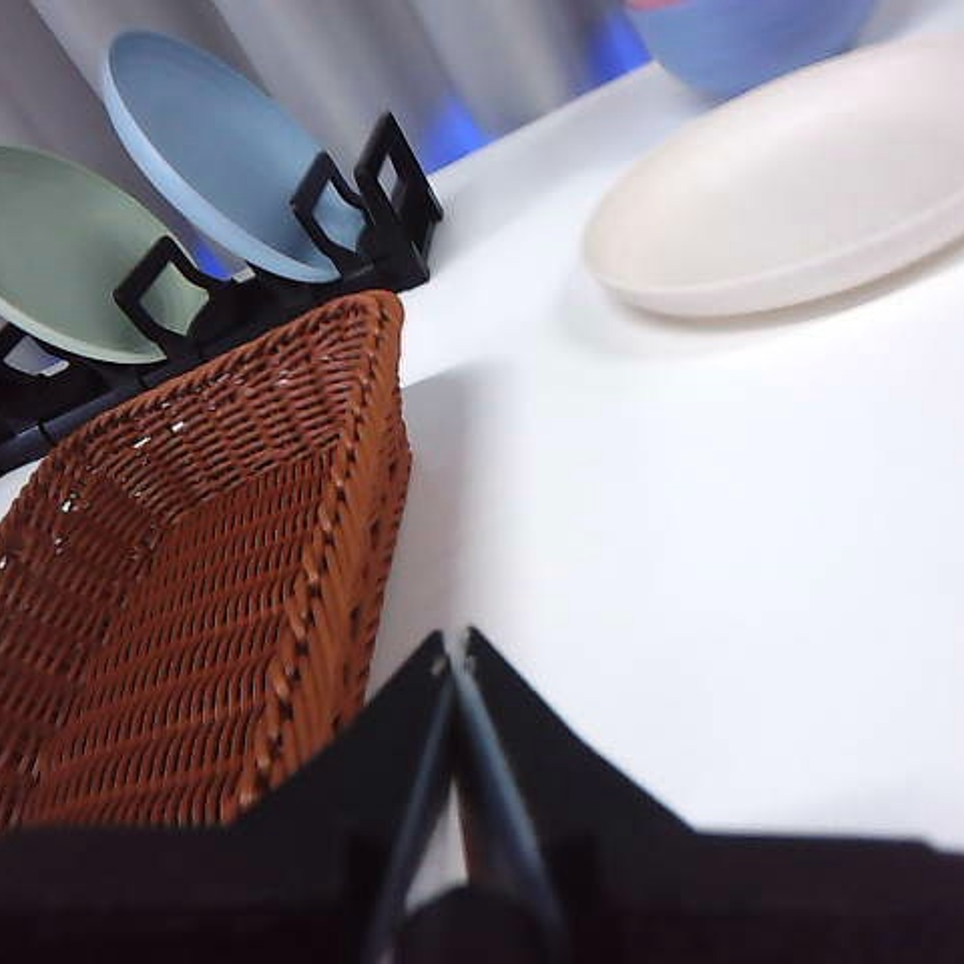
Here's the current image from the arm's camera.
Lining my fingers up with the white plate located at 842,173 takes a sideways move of 175 mm to the right.
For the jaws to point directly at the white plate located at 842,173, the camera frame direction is up.
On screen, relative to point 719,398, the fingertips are lower.
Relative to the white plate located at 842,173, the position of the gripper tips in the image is lower.
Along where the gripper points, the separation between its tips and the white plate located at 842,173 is 316 mm.
